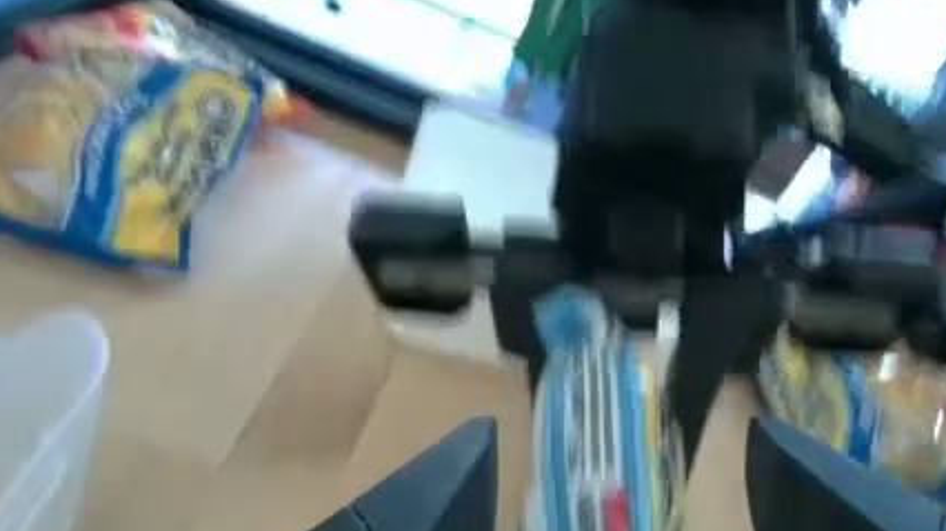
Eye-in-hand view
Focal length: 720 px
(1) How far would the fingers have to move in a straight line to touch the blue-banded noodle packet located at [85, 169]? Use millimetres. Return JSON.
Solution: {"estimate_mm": 348}
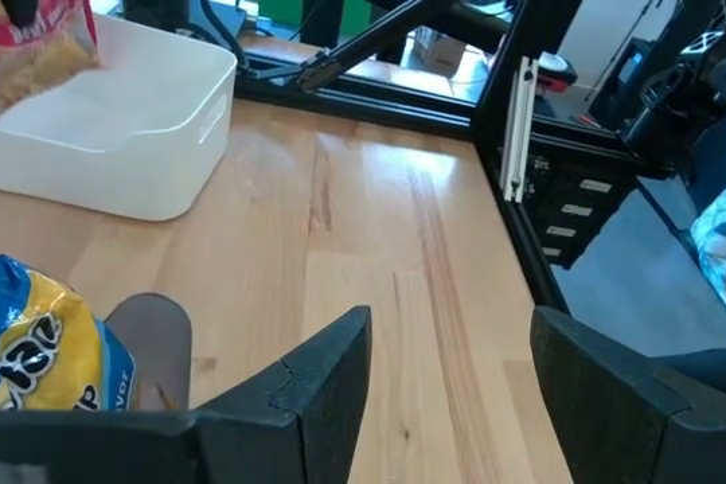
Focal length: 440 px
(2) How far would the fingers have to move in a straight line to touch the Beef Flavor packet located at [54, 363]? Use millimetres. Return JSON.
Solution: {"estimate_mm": 128}
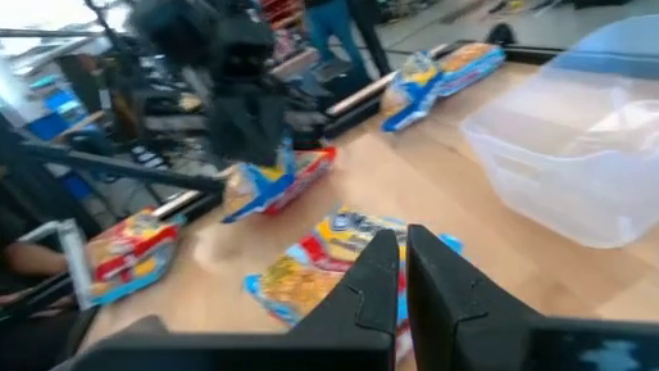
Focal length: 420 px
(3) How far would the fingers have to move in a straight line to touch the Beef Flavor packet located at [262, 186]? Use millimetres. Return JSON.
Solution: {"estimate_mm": 450}
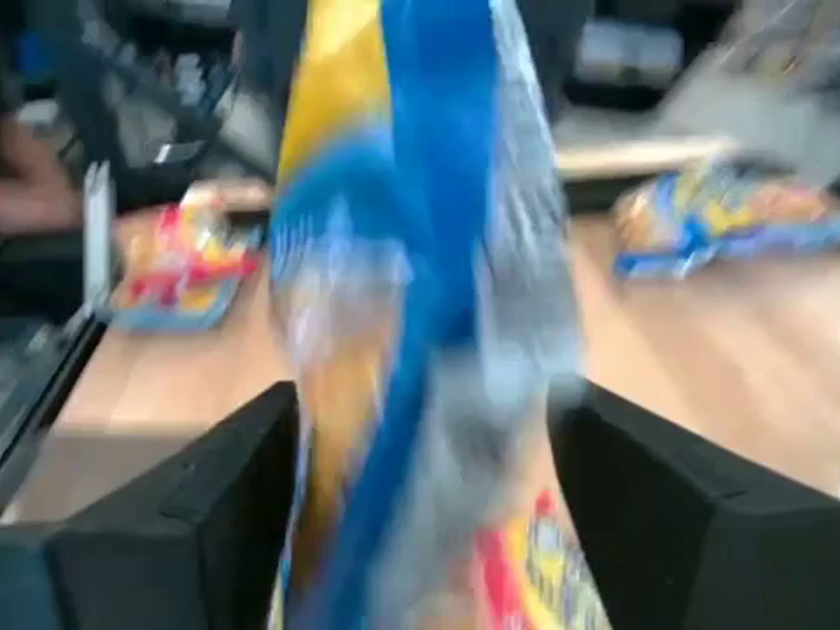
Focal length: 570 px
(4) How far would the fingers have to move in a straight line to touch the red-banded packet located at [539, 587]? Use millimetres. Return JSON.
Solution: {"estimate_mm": 215}
